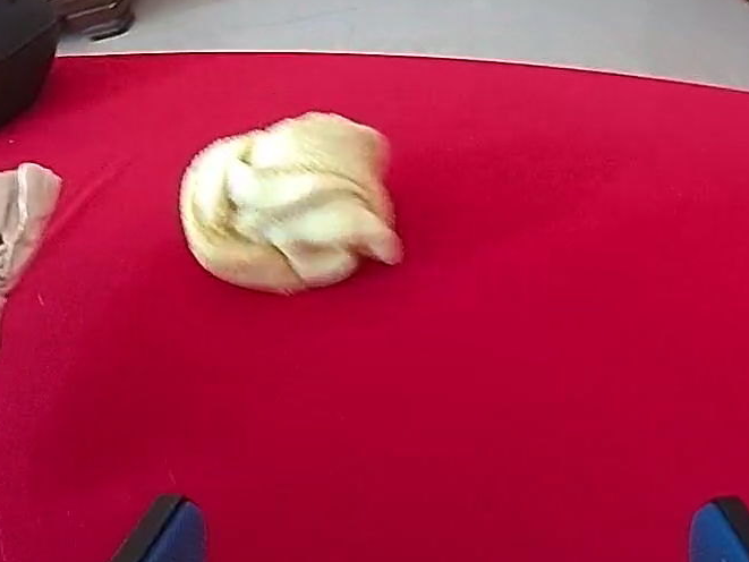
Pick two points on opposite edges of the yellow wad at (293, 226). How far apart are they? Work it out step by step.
Physical span ≈ 5.8 cm
Opposite edges: (272, 125), (307, 289)
Apparent span = √((307 − 272)² + (289 − 125)²) = 168 px
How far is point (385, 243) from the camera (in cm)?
23.0
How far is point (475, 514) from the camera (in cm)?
17.9
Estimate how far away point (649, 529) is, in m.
0.170
